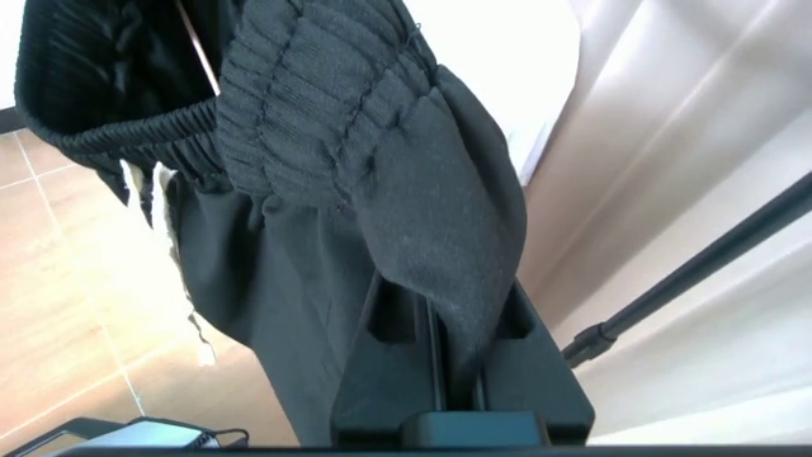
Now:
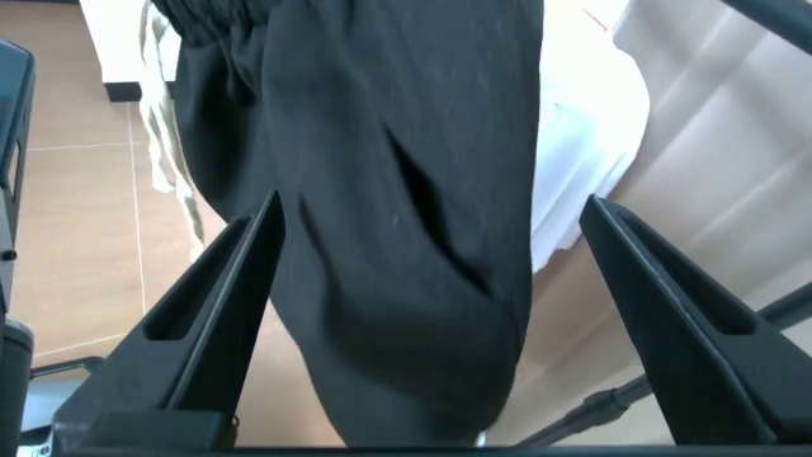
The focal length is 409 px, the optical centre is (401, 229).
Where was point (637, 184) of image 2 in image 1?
[580, 108]
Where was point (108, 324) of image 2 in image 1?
[79, 377]
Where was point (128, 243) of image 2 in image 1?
[71, 287]
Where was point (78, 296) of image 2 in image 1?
[34, 358]
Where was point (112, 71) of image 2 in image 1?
out of view
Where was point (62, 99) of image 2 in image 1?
out of view
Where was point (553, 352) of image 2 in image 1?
[530, 282]
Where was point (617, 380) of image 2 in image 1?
[594, 295]
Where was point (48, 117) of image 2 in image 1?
out of view
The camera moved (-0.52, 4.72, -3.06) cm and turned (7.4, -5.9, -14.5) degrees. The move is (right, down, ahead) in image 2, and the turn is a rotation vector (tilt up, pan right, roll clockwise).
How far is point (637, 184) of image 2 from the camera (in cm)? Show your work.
Match in image 1: (580, 108)
Lens distortion: small
Without the rotation = (580, 108) rotated by (-7.4, 5.9, 14.5) degrees = (647, 213)
Parallax in y = 213 - 184 = 29 px
Pixels from centre = 213 - 229 = -16 px
Depth = (focal length * move down - pixels from centre * move ahead) / parallax = (409 * 4.72 - (-16) * (-3.06)) / 29 = (1930.48 - 48.96) / 29 = 1881.52 / 29 = 64.9 cm
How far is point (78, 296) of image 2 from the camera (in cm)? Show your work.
Match in image 1: (34, 358)
Lens distortion: small
Without the rotation = (34, 358) rotated by (-7.4, 5.9, 14.5) degrees = (68, 316)
Parallax in y = 316 - 296 = 20 px
Pixels from centre = 316 - 229 = 87 px
Depth = (focal length * move down - pixels from centre * move ahead) / parallax = (409 * 4.72 - 87 * (-3.06)) / 20 = (1930.48 - (-266.22)) / 20 = 2196.7 / 20 = 109.8 cm
